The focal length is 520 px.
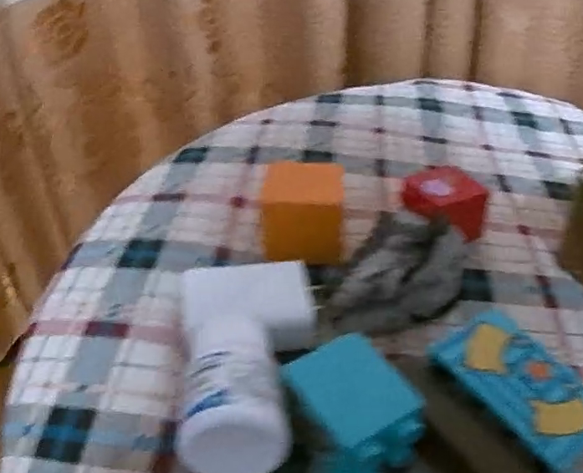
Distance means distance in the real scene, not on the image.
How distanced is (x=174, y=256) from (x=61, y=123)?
16.35 inches

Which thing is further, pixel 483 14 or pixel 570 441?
pixel 483 14

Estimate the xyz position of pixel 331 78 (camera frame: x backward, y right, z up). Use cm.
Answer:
(-52.4, 4.3, 16.9)

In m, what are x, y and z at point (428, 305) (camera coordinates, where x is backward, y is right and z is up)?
(-0.210, 0.058, -0.028)

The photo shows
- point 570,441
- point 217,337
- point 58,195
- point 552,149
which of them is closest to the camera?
point 570,441

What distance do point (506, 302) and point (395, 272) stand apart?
0.232 feet

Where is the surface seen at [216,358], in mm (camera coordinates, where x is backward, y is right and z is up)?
(-165, -25, -40)

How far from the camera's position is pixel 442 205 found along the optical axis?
247 millimetres

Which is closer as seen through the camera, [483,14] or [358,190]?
[358,190]

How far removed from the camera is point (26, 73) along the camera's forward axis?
1.721ft

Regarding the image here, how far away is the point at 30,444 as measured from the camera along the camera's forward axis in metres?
0.163

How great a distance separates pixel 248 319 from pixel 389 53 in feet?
1.344

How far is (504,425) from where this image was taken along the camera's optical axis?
15.1 cm

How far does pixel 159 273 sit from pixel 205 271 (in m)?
0.035

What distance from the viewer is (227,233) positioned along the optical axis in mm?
272

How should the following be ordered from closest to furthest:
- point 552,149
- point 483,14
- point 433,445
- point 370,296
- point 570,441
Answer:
point 570,441
point 433,445
point 370,296
point 552,149
point 483,14

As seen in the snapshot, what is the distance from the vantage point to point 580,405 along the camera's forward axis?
148 mm

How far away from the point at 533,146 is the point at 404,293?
24.5 cm

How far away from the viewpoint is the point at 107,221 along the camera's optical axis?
0.924 ft

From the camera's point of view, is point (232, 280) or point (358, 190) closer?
point (232, 280)

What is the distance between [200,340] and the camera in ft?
0.601

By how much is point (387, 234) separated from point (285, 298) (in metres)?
0.061

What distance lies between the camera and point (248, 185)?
0.311 meters
